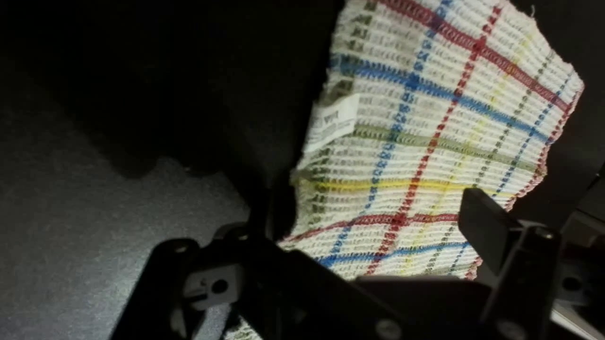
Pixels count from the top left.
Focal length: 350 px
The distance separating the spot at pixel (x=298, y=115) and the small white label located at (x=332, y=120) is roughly 1.6cm.
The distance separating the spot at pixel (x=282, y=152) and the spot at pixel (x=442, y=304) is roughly 9.2cm.
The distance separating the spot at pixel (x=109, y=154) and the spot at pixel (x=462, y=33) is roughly 17.6cm.
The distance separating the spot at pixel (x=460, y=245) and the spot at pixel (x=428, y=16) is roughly 21.4cm.
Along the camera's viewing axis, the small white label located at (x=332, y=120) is 15.6cm out.
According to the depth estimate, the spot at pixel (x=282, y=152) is 15.6cm from the camera.
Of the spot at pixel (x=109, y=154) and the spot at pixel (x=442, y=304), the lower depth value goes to the spot at pixel (x=442, y=304).
